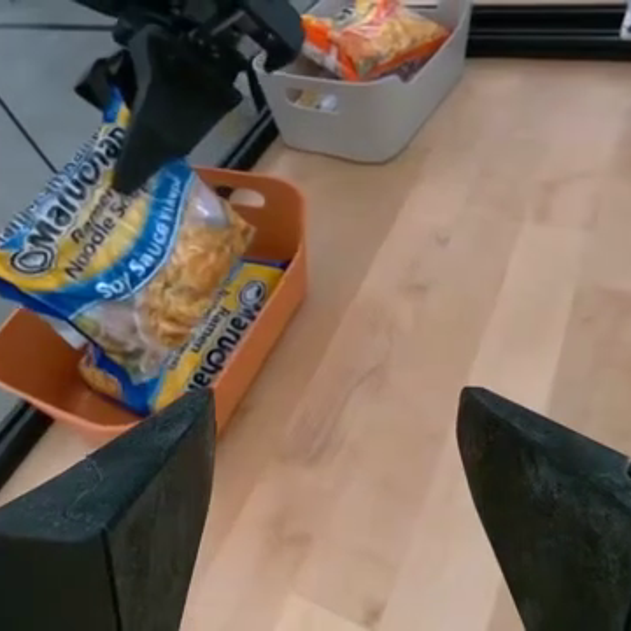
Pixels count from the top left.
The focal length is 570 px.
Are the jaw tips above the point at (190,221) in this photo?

no

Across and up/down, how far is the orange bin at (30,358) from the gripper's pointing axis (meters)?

0.175 m to the left, 0.089 m down

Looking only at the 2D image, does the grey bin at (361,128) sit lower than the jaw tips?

no

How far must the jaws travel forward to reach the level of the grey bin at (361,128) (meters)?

about 0.405 m

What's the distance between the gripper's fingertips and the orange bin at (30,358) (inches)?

about 11.9 in

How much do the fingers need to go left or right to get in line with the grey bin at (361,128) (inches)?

1.9 in to the right

